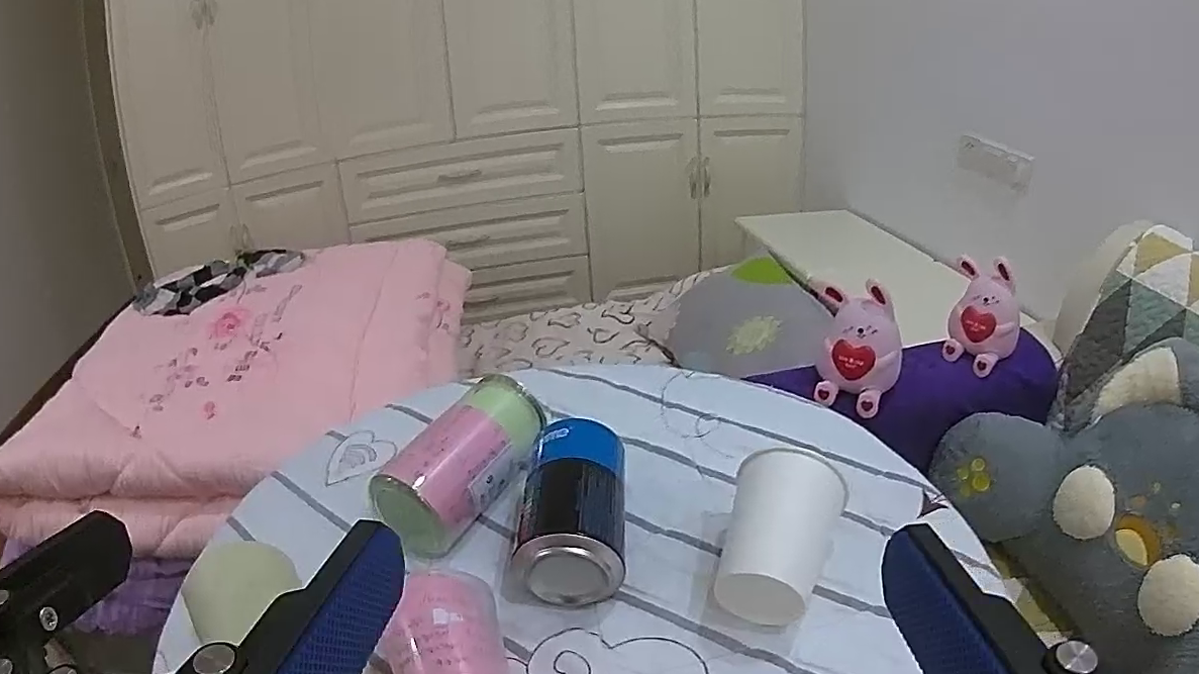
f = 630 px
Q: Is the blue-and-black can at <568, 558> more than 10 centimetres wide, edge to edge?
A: No.
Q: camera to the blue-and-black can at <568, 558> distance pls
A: ~32.7 centimetres.
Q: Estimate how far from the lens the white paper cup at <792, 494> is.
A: ~33.9 centimetres.
